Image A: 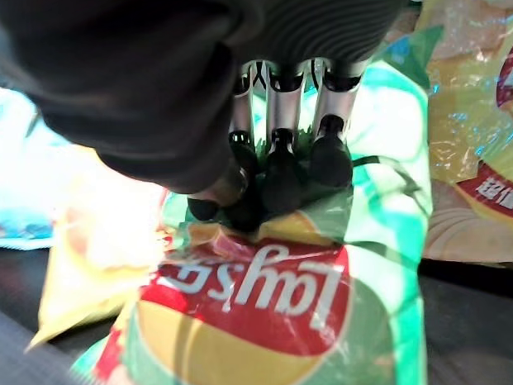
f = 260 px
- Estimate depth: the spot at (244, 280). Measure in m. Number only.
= 0.092
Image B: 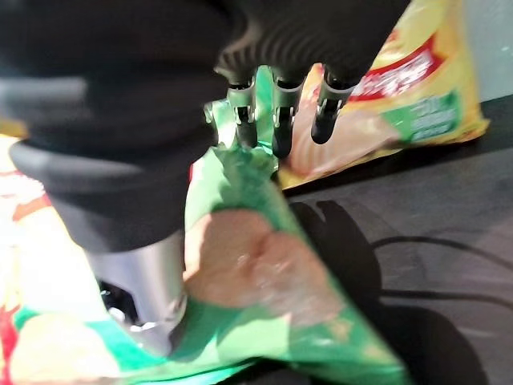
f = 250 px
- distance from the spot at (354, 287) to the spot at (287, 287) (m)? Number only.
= 0.035
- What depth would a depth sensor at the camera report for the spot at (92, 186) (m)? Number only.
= 0.050
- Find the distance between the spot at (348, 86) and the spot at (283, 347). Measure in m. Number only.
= 0.109
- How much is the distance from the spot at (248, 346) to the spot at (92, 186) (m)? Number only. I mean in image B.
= 0.074
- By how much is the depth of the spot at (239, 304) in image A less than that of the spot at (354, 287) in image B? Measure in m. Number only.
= 0.026
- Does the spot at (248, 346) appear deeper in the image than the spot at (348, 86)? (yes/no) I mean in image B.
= no
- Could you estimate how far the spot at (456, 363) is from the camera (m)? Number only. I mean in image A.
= 0.111
